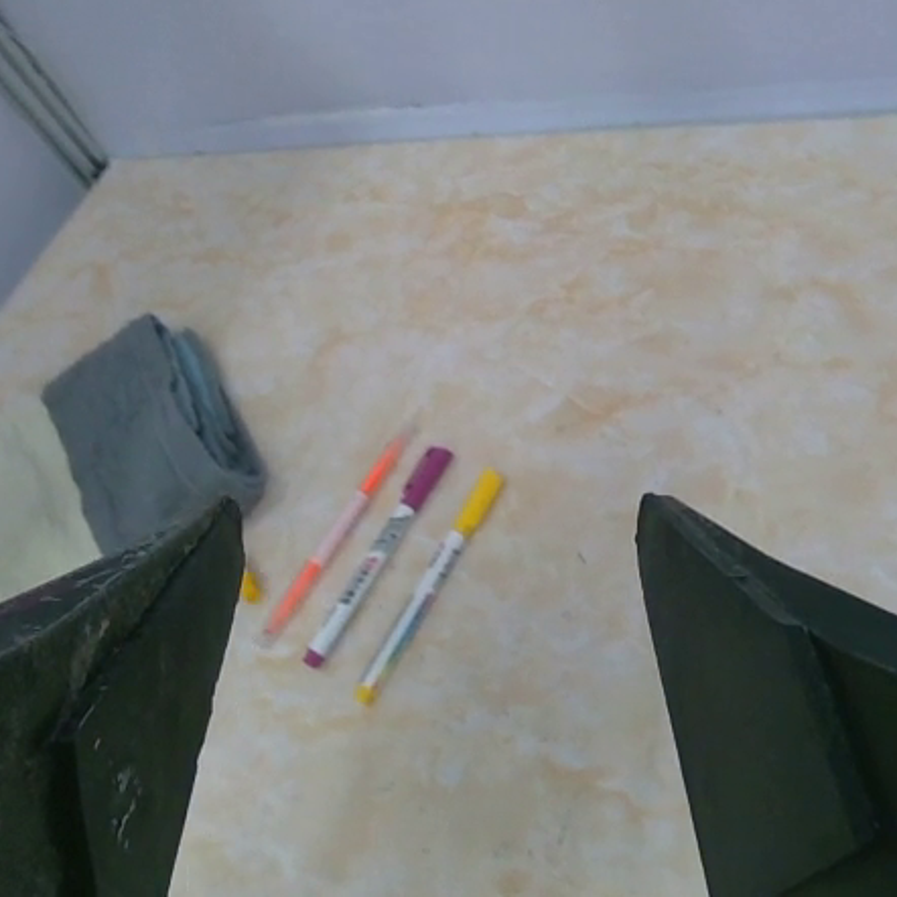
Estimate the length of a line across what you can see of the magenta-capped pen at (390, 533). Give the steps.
True span: about 13.7 cm
Opposite edges: (310, 663), (442, 449)
Span in pixels = sqrt((442 - 310)^2 + (663 - 449)^2) = 251 px
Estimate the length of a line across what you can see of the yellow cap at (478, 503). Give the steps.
True span: about 3.9 cm
Opposite edges: (462, 535), (495, 472)
Span in pixels = sqrt((495 - 462)^2 + (535 - 472)^2) = 71 px
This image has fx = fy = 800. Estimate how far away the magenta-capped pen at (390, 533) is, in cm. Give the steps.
Distance = focal length * true span / span in pixels = 800 * 13.7 / 251 = 43.7 cm
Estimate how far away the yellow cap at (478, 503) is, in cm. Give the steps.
Distance = focal length * true span / span in pixels = 800 * 3.9 / 71 = 43.9 cm
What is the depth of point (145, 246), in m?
0.699
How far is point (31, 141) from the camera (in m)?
0.799
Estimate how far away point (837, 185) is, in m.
0.497
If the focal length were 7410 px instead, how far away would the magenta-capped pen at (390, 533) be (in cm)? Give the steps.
Distance = focal length * true span / span in pixels = 7410 * 13.7 / 251 = 404.5 cm
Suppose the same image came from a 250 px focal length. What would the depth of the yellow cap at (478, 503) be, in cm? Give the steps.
Distance = focal length * true span / span in pixels = 250 * 3.9 / 71 = 13.7 cm
